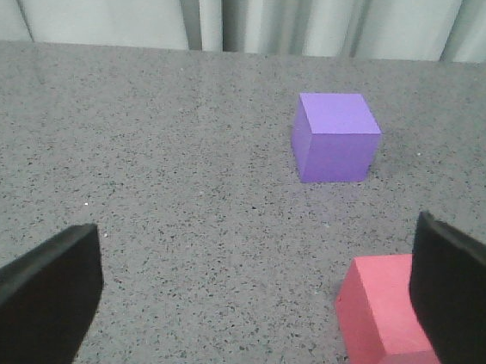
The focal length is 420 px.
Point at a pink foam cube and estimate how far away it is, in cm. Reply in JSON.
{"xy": [388, 345], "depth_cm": 22.4}
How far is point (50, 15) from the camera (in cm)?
52.7
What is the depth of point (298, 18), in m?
0.58
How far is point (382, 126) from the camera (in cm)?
46.8
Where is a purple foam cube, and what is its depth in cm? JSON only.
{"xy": [336, 132], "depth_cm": 35.7}
